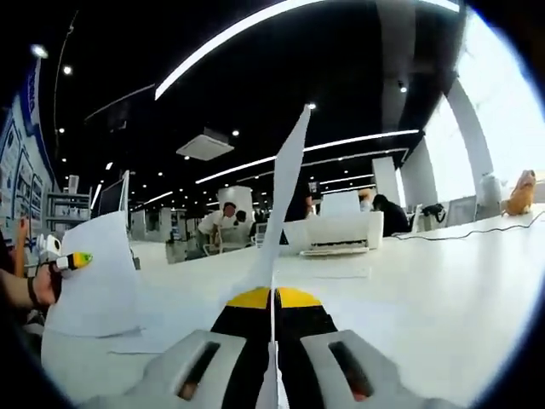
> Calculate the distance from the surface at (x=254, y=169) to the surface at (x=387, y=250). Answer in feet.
16.6 feet
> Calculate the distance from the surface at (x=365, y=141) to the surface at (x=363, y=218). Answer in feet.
14.7 feet
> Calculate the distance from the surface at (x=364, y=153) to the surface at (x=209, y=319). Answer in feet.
17.5 feet
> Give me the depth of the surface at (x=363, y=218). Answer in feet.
2.0 feet
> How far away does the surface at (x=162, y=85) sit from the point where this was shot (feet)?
4.7 feet
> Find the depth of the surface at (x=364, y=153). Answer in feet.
14.7 feet
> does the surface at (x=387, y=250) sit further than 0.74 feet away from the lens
yes
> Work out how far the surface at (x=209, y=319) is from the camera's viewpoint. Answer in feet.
0.8 feet
